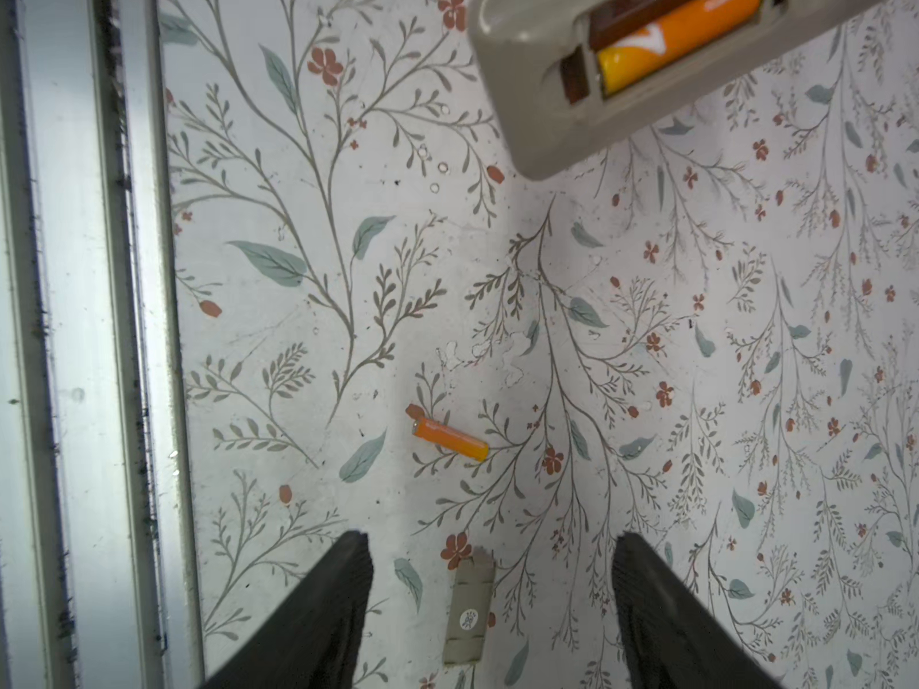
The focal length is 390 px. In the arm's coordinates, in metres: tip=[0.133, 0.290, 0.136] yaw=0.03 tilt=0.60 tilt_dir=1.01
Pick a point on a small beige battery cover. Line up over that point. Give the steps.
Small beige battery cover: pixel (469, 609)
Spot straight below the gripper: (408, 441)
Offset right in the picture ~ 0.035 m
Offset up in the picture ~ -0.093 m
Picture right, in the arm's axes = (cos(yaw), sin(yaw)) = (cos(0.03), sin(0.03)) = (1.000, 0.030)
Picture up, in the arm's axes = (-sin(yaw), cos(yaw)) = (-0.030, 1.000)
Move = offset right * picture right + offset up * picture up = 0.035 * (1.000, 0.030) + (-0.093) * (-0.030, 1.000) = (0.038, -0.092) m
Target = tip + move = (0.133, 0.290) + (0.038, -0.092) = (0.171, 0.198) m
Distance to move = sqrt(0.038**2 + (-0.092)**2) = 0.100 m
Lined up before moving (within 0.02 m)? 0.100 >= 0.02, so no
